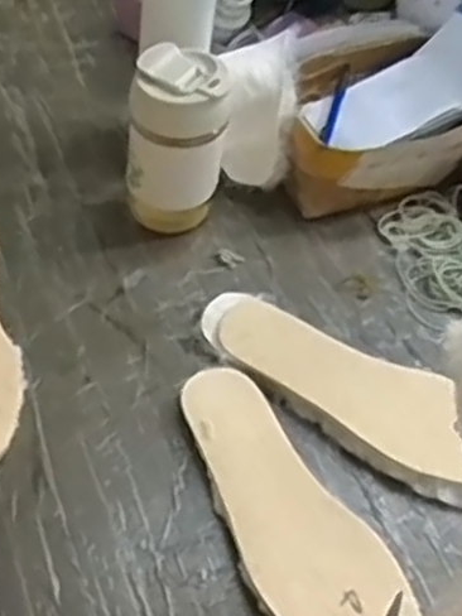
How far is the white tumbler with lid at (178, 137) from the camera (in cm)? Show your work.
Opposite edges: (172, 42), (164, 233)
Actual size ≈ 16.8 cm
Size in pixels = √((172 - 164)² + (233 - 42)²) = 191 px
Focal length ≈ 830 px
Depth = focal length · actual size / size in pixels = 830 · 16.8 / 191 = 73.0 cm
